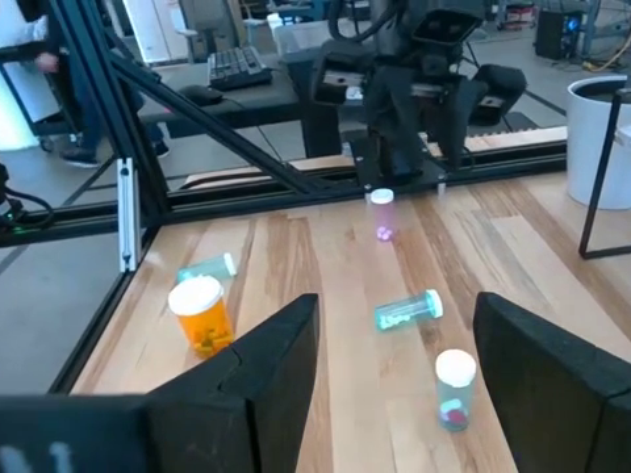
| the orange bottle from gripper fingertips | 31 centimetres |
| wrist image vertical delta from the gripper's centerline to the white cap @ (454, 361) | Down by 13 centimetres |
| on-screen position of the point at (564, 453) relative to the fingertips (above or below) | Below |
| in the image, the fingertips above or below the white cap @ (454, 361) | Above |
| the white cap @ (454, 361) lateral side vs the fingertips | Right |
